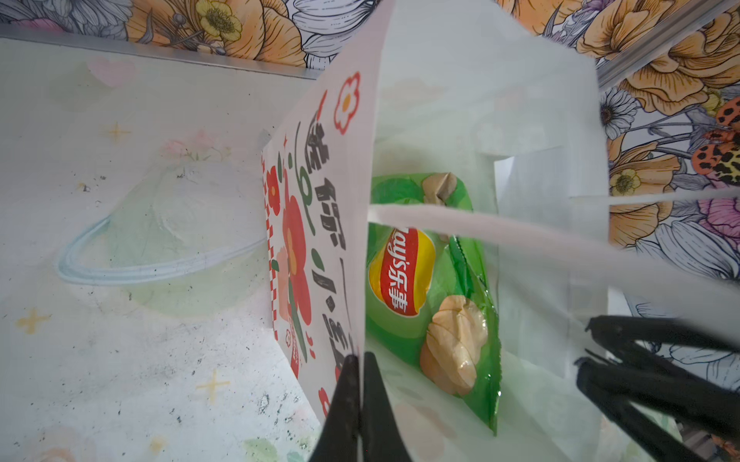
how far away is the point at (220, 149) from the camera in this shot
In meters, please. Estimated at 0.377 m.
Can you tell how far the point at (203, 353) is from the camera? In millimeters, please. Roughly 299 mm.
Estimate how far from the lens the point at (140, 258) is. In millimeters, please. Close to 307 mm.
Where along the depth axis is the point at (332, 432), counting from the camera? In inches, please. I'd say 2.5 in.
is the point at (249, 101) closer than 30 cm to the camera no
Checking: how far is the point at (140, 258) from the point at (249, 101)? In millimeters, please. roughly 261 mm
